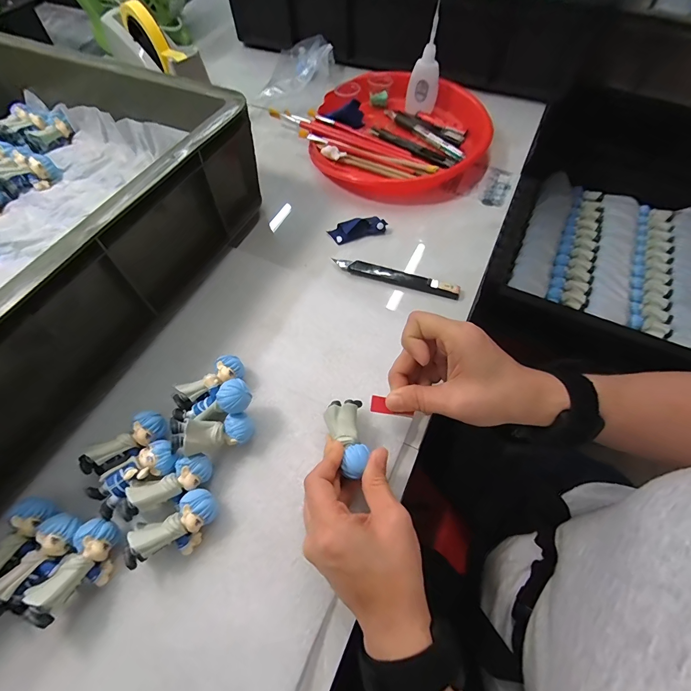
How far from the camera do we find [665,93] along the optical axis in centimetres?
63.8

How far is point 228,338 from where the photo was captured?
14.41 inches

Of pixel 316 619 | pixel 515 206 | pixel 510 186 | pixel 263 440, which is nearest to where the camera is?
pixel 316 619

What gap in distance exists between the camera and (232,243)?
415 millimetres

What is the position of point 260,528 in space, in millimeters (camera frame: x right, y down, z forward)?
(-65, 140, 271)

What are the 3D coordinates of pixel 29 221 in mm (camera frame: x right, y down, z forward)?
(-358, -140, 401)

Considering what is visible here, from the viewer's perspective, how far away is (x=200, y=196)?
1.129 feet

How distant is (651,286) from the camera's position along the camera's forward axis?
60.2 cm

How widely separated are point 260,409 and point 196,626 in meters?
0.157

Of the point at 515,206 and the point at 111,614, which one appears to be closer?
the point at 111,614

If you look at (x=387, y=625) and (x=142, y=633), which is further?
(x=142, y=633)

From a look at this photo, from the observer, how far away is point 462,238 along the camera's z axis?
1.379 feet

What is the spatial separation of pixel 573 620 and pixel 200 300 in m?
0.411

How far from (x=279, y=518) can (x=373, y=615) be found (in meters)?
0.094

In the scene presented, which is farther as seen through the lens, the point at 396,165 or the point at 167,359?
the point at 396,165

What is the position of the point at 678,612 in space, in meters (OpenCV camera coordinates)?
(0.164, 0.131, 0.174)

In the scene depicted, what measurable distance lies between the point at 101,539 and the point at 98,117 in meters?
0.483

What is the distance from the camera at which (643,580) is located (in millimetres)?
194

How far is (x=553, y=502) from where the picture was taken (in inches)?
14.29

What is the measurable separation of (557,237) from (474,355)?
55.2cm

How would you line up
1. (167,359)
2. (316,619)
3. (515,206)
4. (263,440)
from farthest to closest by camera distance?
(515,206), (167,359), (263,440), (316,619)

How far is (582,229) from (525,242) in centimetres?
11.8

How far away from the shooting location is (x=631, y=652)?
17.9 cm
